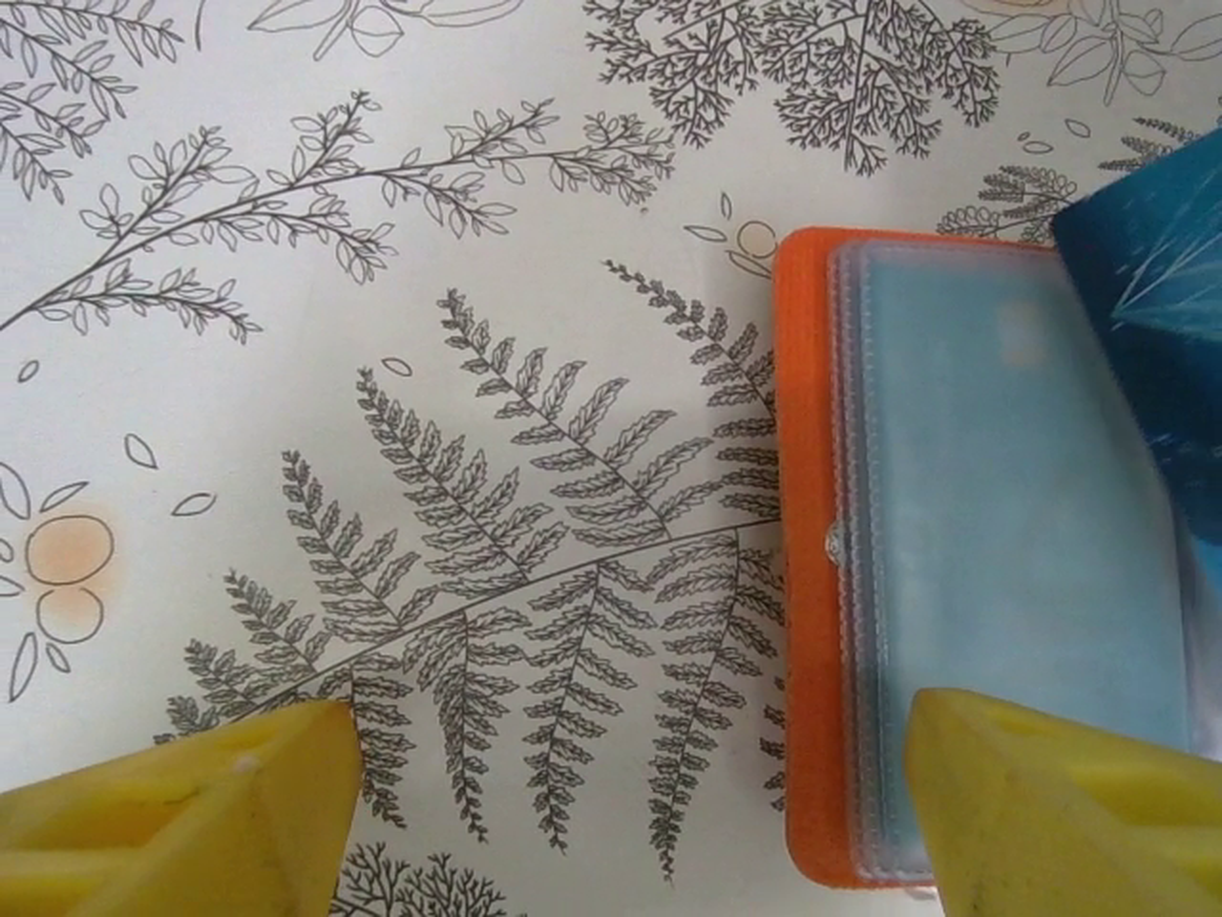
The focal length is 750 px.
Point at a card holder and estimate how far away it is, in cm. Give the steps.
Position in the image: (955, 574)
Edge pixels: (787, 560), (1182, 551)
Size in pixels = √((1182 − 787)² + (560 − 551)²) = 395 px
True size ≈ 6.4 cm
Depth = focal length × true size / size in pixels = 750 × 6.4 / 395 = 12.2 cm
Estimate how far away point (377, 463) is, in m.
0.12
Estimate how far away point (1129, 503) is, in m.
0.12
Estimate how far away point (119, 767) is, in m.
0.07
